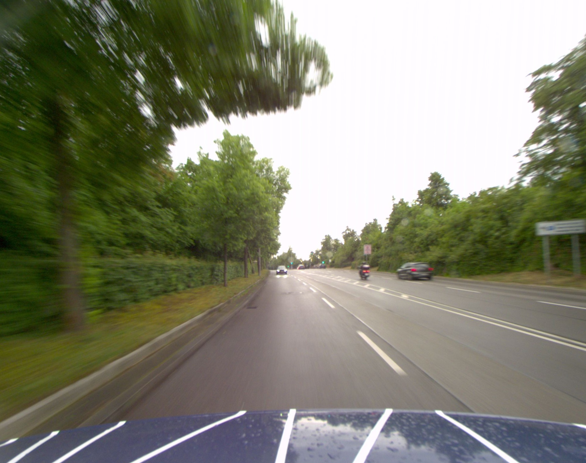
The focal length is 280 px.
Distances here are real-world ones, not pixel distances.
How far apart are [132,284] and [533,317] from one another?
35.3 feet

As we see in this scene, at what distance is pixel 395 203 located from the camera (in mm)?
48035

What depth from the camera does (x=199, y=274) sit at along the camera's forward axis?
12.3 meters

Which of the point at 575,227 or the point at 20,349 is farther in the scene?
the point at 575,227

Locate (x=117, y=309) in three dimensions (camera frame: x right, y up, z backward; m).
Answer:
(-3.92, -1.76, -6.21)

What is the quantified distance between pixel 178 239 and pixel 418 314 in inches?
582

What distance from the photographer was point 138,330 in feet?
18.1

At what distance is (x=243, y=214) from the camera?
44.7 ft

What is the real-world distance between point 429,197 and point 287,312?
56362mm

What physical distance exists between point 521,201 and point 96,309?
975 inches

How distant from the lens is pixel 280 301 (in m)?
12.6

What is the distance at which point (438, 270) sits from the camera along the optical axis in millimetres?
19712

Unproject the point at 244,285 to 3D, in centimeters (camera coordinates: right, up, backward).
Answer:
(-306, -344, -1765)

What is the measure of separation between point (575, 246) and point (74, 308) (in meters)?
20.0

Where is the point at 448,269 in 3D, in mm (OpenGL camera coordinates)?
(12487, -3104, -22595)

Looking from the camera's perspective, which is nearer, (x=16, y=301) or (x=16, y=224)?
(x=16, y=301)

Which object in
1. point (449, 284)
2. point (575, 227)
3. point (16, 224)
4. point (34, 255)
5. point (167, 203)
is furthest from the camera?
point (167, 203)

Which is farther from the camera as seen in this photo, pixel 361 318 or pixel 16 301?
pixel 361 318

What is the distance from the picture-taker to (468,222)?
2291 cm

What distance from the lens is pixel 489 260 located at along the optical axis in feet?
63.7

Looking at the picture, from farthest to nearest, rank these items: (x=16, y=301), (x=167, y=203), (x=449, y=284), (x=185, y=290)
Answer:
(x=167, y=203)
(x=449, y=284)
(x=185, y=290)
(x=16, y=301)

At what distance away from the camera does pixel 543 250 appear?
1614cm

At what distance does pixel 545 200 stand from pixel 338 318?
55.2ft
